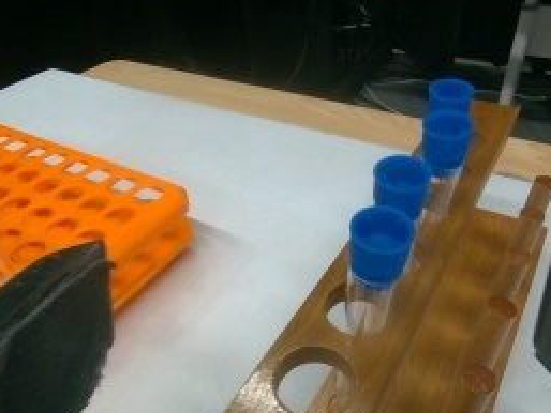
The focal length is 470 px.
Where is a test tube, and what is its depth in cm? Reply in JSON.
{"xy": [449, 125], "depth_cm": 15.8}
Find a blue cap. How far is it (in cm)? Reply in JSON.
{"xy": [382, 227], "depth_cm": 12.2}
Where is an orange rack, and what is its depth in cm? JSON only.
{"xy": [61, 200], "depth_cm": 27.8}
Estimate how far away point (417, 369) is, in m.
0.210
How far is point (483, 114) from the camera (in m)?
0.240
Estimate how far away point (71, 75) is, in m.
0.564
